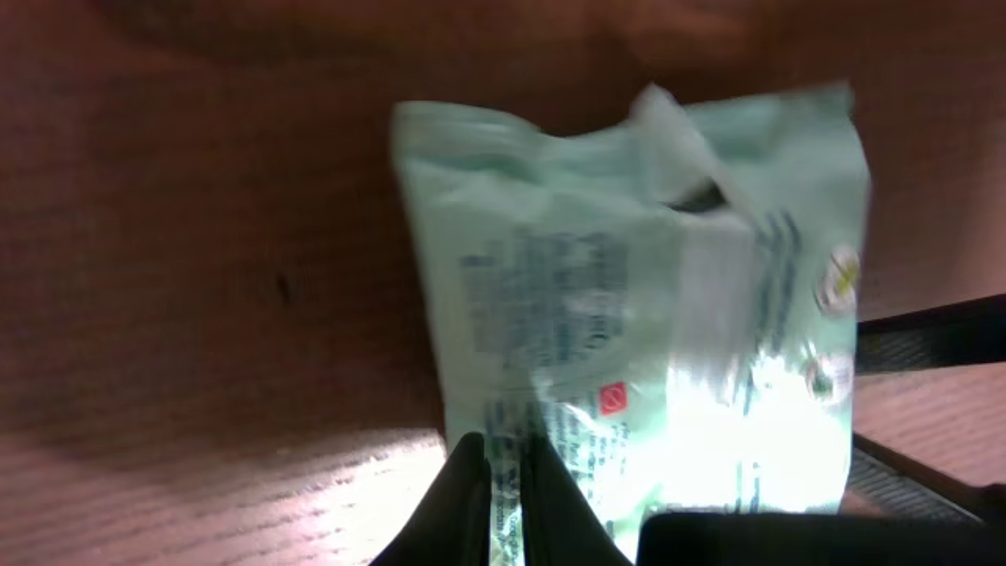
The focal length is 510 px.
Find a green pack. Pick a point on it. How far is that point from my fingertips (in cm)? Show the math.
Where the fingertips would meet: at (501, 464), depth ≈ 9.5 cm
Green pack: at (637, 249), depth ≈ 8.4 cm
Forward = object depth − fingertip depth = 8.4 − 9.5 = -1.1 cm
Right of the fingertips ≈ 2.2 cm
Down from the fingertips ≈ -3.9 cm
Straight-line distance = √(forward² + right² + down²) = √((-1.1)² + 2.2² + (-3.9)²) = 4.6 cm
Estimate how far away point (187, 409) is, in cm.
8.8
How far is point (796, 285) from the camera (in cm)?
8.9
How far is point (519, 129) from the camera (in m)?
0.085
